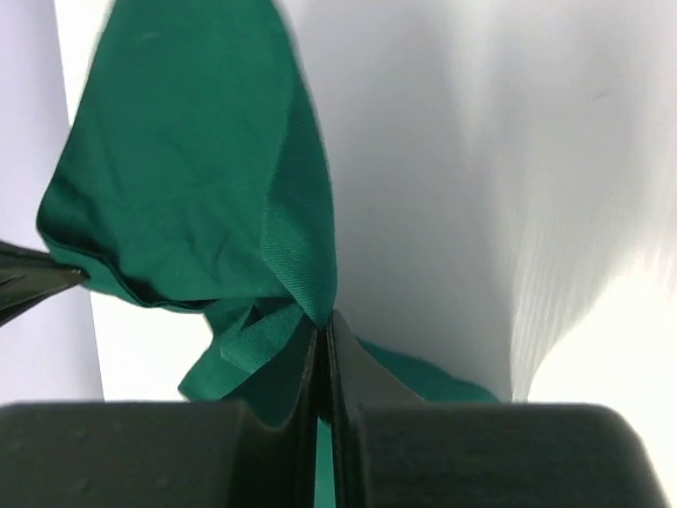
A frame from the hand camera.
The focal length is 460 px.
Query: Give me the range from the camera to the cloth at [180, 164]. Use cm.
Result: 27.2 cm
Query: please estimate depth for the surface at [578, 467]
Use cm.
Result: 3.1 cm
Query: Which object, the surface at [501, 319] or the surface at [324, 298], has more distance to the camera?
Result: the surface at [501, 319]
